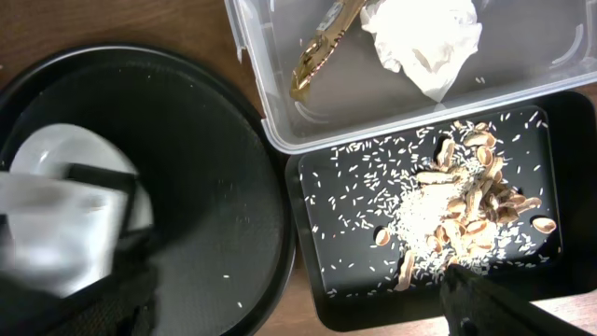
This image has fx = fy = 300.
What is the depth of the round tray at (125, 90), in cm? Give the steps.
Actual span ≈ 34.0 cm
Edge pixels: (50, 57), (279, 299)
Span in the image = sqrt((279 - 50)^2 + (299 - 57)^2) = 333 px
Distance from the camera = focal length * actual span / span in the image = 300 * 34.0 / 333 = 30.6 cm
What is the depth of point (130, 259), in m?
0.212
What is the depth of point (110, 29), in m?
0.317
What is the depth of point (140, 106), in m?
0.321
